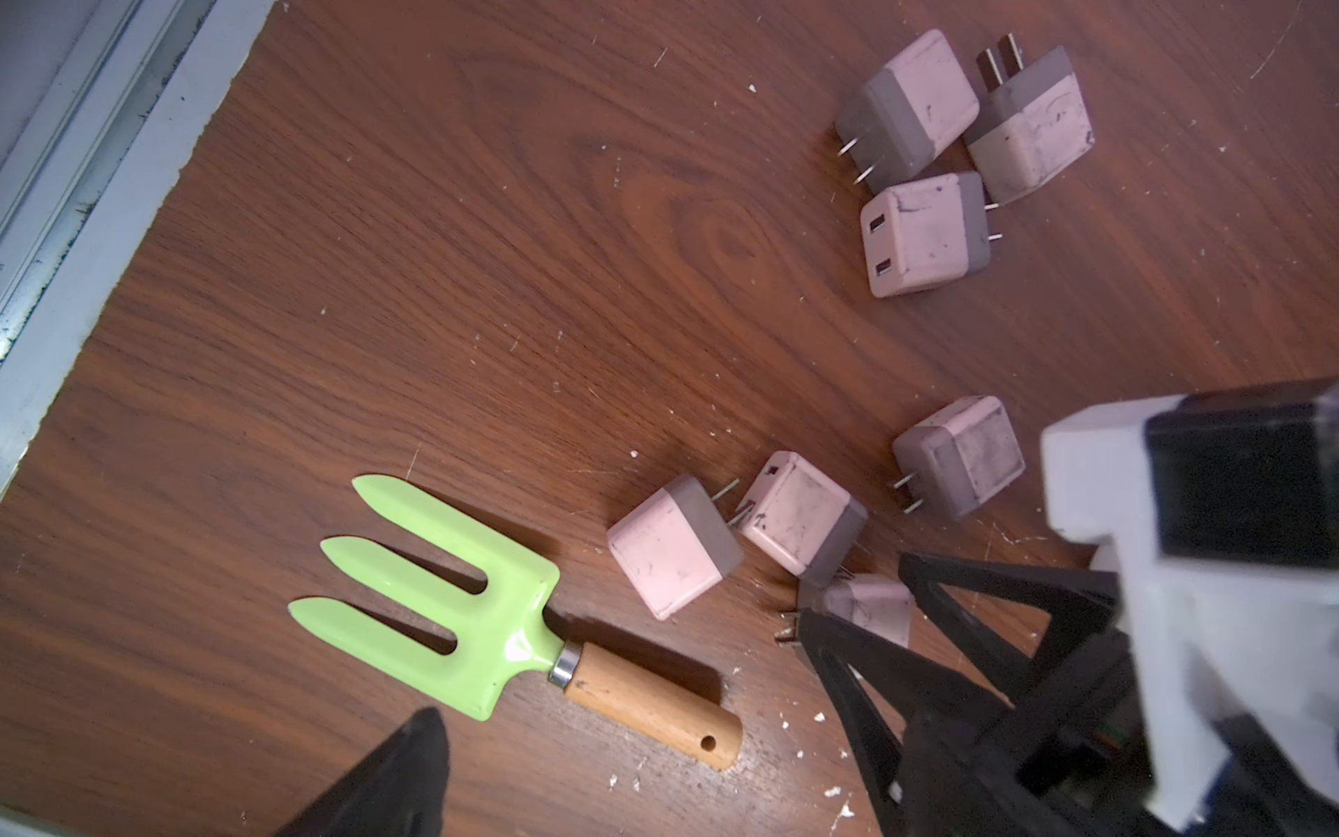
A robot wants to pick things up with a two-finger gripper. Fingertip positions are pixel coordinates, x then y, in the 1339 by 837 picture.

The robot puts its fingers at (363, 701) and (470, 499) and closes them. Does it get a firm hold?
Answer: No

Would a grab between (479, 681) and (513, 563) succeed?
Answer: No

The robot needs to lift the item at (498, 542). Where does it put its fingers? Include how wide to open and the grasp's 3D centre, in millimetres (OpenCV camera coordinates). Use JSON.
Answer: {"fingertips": [[552, 699], [590, 615]], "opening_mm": 38, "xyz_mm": [-43, 88, 206]}

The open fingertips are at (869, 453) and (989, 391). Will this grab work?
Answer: Yes

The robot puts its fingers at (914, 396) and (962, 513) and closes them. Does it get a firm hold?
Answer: No

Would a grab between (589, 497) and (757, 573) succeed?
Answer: No

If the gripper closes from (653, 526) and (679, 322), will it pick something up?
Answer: No

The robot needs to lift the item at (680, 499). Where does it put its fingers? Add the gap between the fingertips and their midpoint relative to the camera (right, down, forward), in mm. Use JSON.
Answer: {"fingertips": [[643, 633], [700, 443]], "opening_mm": 84, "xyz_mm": [1, 40, 212]}

